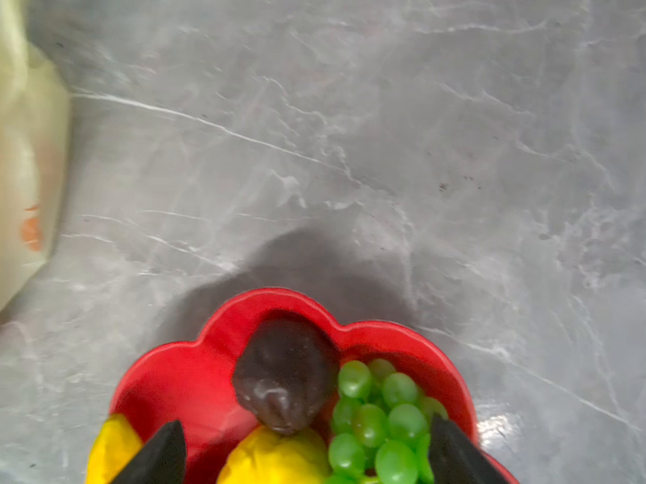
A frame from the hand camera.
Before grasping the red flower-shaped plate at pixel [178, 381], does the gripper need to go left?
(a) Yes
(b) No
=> a
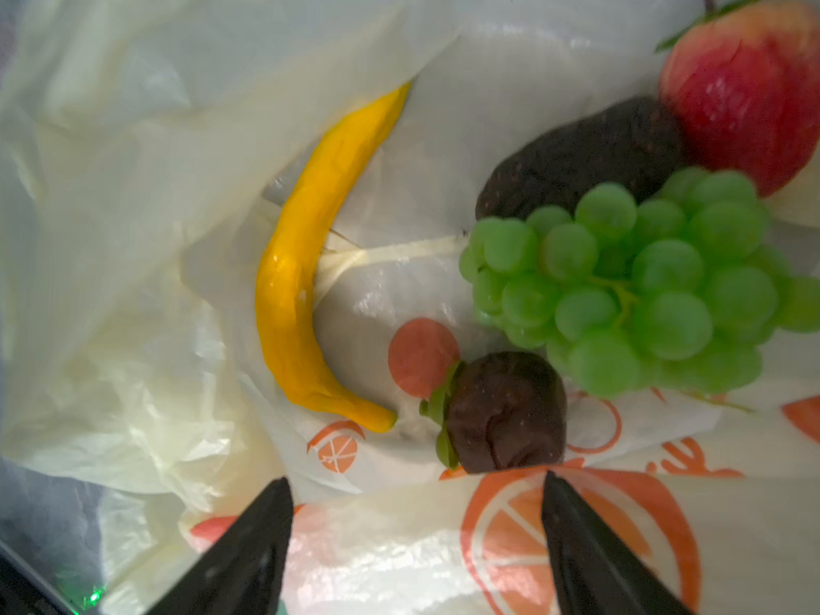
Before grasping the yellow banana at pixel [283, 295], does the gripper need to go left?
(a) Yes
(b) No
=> a
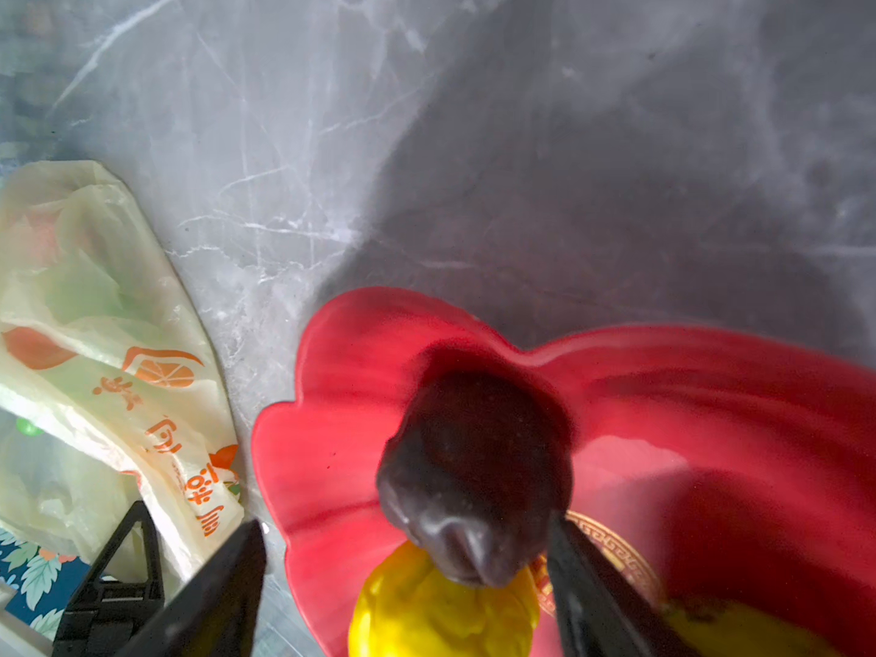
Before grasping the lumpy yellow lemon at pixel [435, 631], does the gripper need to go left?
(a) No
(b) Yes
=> a
